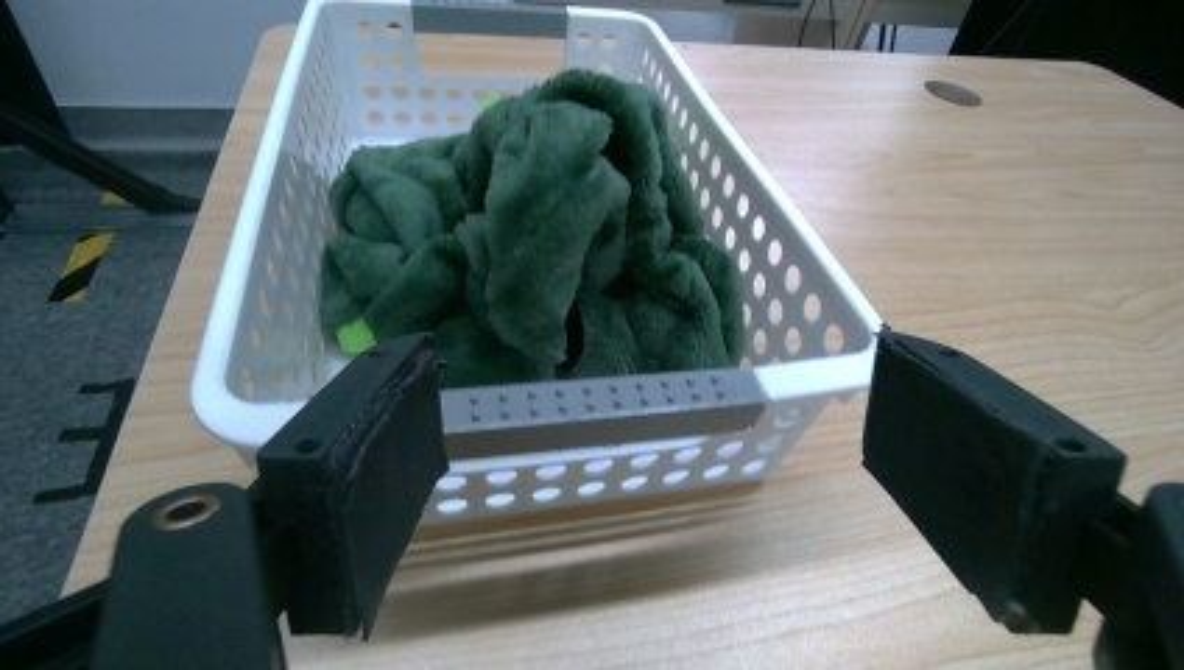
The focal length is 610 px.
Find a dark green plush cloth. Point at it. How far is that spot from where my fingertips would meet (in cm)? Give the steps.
Where the fingertips would meet: pixel (644, 375), depth: about 11.4 cm
Dark green plush cloth: pixel (523, 247), depth: about 17.5 cm
Forward = object depth - fingertip depth = 17.5 - 11.4 = 6.1 cm
Right of the fingertips: about -2.9 cm
Down from the fingertips: about -3.3 cm
Total distance = sqrt(forward^2 + right^2 + down^2) = sqrt(6.1^2 + (-2.9)^2 + (-3.3)^2) = 7.5 cm
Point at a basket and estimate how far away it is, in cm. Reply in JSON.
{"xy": [557, 442], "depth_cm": 14.0}
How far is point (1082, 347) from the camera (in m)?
0.297
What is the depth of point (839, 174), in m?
0.389
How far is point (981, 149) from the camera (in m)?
0.445
